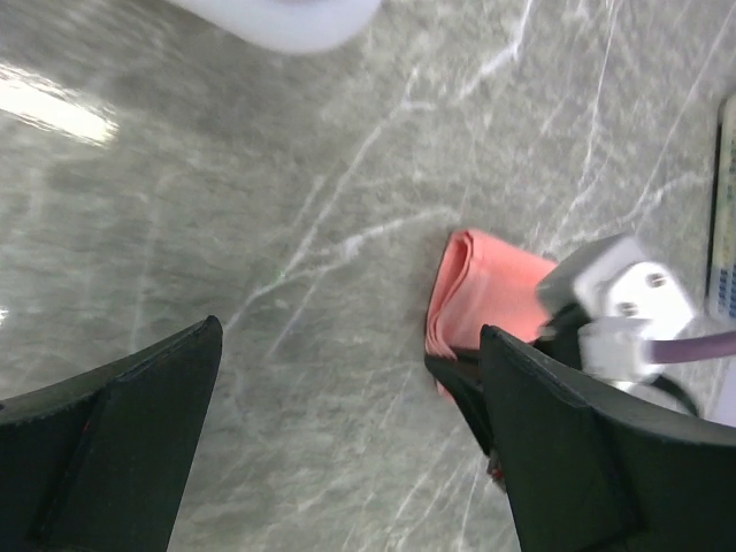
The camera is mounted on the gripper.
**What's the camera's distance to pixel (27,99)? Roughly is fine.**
about 18 cm

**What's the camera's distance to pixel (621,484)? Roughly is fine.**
about 7 cm

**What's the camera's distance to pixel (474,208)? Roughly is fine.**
about 33 cm

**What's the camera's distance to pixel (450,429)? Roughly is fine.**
about 35 cm

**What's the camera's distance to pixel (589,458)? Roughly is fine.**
about 8 cm

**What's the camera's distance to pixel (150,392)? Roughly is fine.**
about 10 cm

